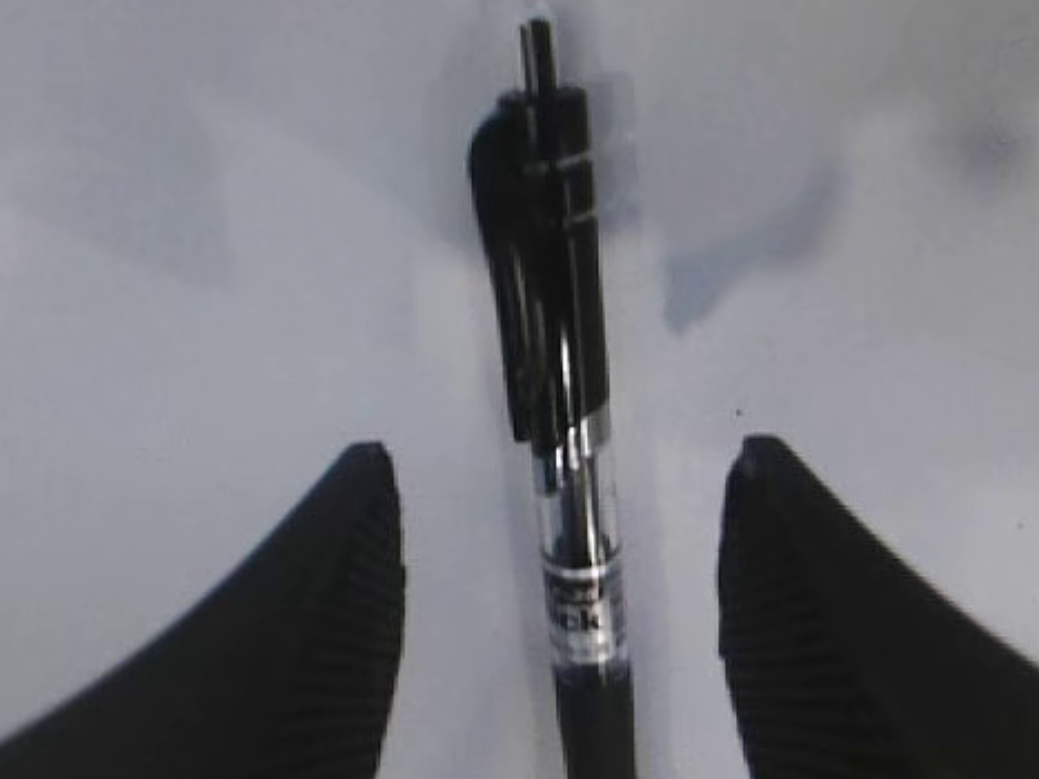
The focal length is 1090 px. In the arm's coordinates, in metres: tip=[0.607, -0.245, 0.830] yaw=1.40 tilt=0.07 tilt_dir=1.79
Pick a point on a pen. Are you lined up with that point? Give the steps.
Pen: at (559, 419)
Spot straight below the gripper: (540, 364)
Offset right in the picture ≈ 0.002 m
Offset up in the picture ≈ -0.008 m
Picture right, in the arm's axes = (cos(yaw), sin(yaw)) = (cos(1.40), sin(1.40)) = (0.170, 0.985)
Picture up, in the arm's axes = (-sin(yaw), cos(yaw)) = (-0.985, 0.170)
Move = offset right * picture right + offset up * picture up = 0.002 * (0.170, 0.985) + (-0.008) * (-0.985, 0.170) = (0.008, 0.001) m
New position = tip + move = (0.607, -0.245) + (0.008, 0.001) = (0.615, -0.244) m
Length of the move = sqrt(0.008^2 + 0.001^2) = 0.008 m
Lined up (within 0.02 m)? 0.008 < 0.02, so yes
